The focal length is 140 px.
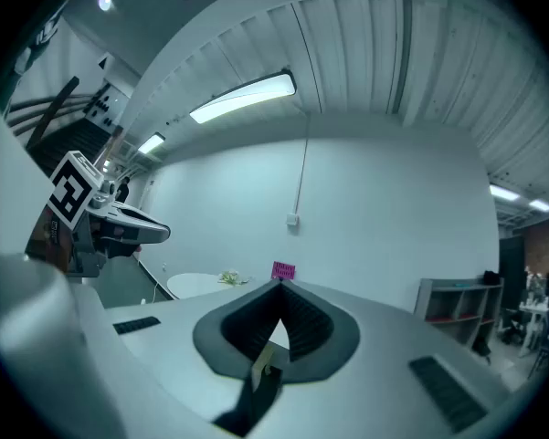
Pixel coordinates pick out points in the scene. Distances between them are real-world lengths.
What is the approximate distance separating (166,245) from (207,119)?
175.8cm

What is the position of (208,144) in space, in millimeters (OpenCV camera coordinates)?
(-1041, -1167, 1883)

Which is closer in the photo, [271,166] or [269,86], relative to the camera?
[269,86]

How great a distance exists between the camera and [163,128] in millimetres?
1747

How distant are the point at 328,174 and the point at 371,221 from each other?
0.49 m

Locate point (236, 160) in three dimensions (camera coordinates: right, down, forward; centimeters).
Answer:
(-45.5, -69.5, 151.0)

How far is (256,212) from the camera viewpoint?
48.03 inches

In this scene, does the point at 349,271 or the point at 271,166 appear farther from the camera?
the point at 271,166

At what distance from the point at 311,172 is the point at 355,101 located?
0.91m

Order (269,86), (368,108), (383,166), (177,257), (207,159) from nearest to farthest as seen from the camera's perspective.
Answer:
(269,86) → (383,166) → (368,108) → (177,257) → (207,159)

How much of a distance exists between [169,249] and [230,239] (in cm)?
115.7

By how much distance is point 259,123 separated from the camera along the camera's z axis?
60.43 inches

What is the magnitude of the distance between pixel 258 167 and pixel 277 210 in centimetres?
52.6

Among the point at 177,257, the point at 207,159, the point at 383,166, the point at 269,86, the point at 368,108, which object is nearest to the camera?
the point at 269,86

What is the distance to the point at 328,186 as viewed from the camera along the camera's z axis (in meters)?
1.02

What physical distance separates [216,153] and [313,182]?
1.42m

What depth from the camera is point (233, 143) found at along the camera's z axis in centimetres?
162.1

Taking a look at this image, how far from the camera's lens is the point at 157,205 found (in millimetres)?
2134

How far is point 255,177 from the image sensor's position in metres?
1.32

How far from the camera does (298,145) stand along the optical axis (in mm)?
1219

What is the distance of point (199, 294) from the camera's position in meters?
0.67

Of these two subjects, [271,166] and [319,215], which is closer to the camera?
[319,215]

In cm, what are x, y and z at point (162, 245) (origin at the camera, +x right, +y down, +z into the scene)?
(-171.8, 41.6, 176.8)
